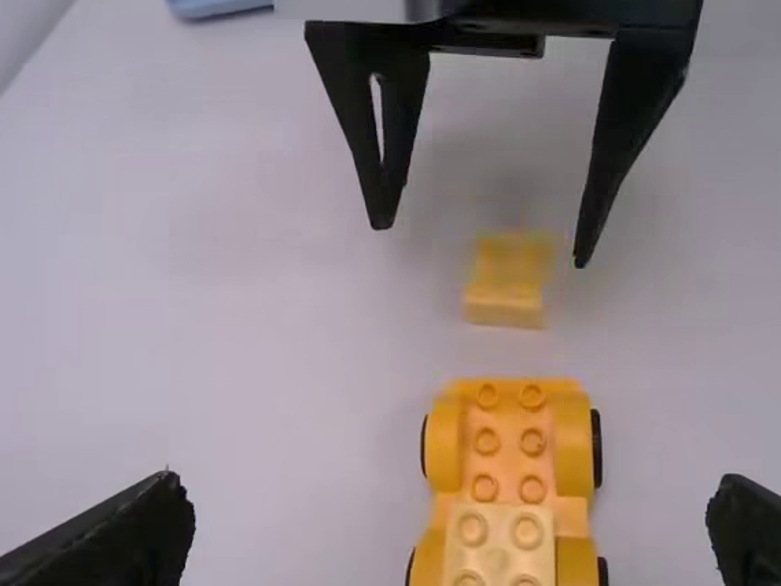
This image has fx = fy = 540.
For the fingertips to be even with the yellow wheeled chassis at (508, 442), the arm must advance 6.9 centimetres.
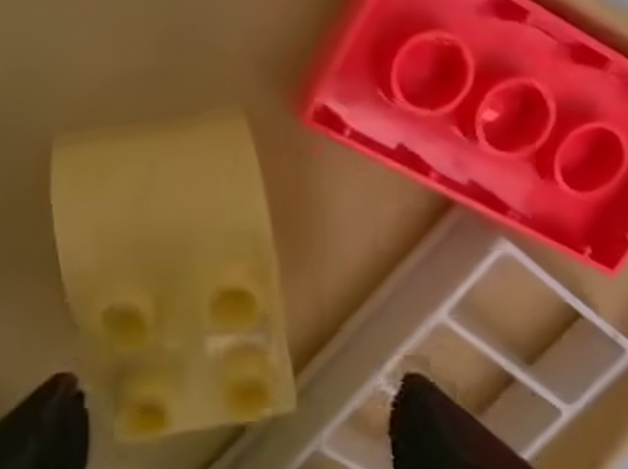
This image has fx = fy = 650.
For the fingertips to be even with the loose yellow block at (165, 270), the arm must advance 1.2 centimetres.
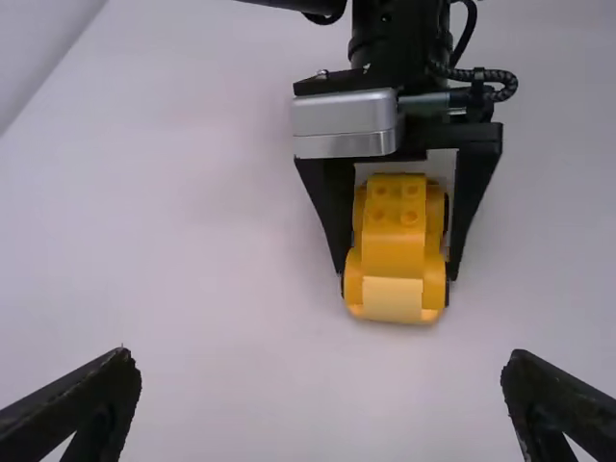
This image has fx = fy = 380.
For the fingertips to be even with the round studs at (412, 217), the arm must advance 10.8 centimetres.
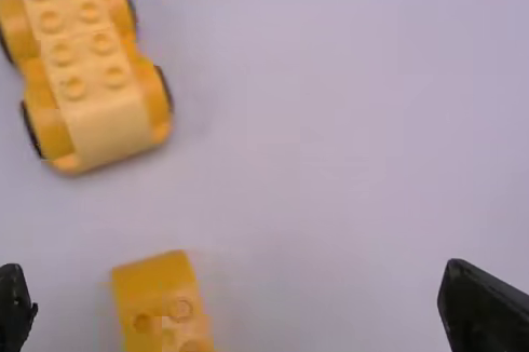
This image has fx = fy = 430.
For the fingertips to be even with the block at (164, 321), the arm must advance 3.9 centimetres.
